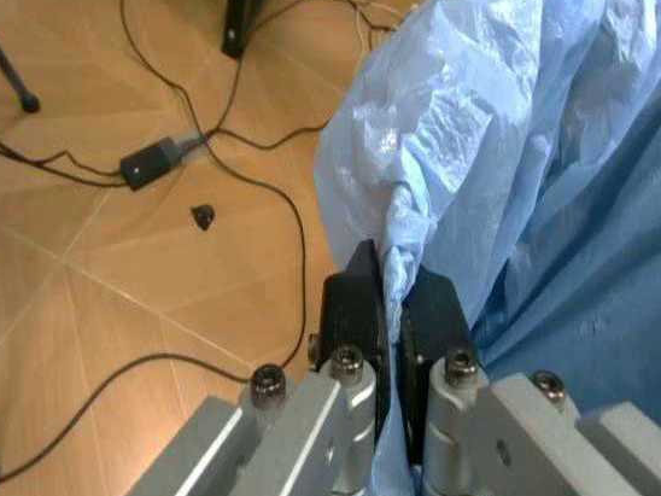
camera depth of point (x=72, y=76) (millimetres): 966
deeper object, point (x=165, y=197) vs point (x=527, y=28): point (x=165, y=197)
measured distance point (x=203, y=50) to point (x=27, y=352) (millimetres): 751
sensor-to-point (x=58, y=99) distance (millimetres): 927
